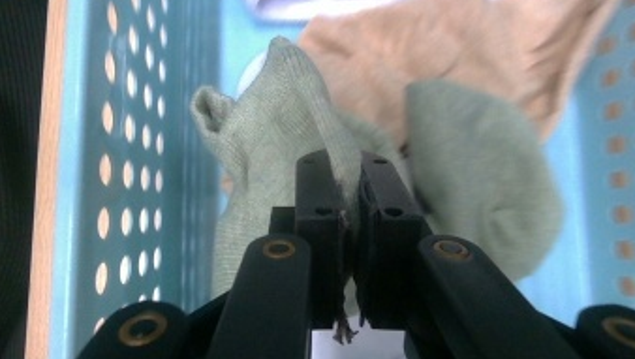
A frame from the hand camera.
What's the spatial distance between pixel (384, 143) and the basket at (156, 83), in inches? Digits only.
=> 3.5
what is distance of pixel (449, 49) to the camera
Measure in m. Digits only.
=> 0.183
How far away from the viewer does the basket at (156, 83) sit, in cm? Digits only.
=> 15.4
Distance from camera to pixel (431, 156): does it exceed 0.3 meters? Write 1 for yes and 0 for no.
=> 0
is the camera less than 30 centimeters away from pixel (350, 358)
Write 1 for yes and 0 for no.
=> 1
